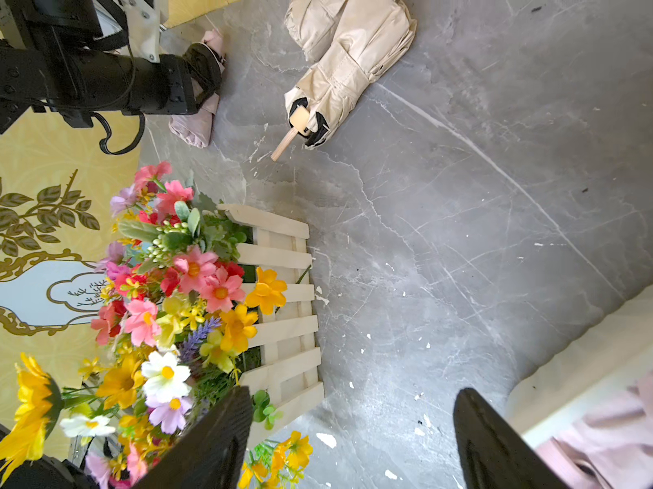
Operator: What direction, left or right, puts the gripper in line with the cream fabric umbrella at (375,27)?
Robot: Looks like right.
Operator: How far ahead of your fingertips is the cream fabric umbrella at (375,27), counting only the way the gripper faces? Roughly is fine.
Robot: Approximately 0.28 meters.
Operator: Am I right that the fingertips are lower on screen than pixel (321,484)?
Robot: No.
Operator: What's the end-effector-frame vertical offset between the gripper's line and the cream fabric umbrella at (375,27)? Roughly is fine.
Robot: Jog 0.15 meters up.
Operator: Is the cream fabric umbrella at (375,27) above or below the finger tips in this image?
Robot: The cream fabric umbrella at (375,27) appears above the finger tips in the image.
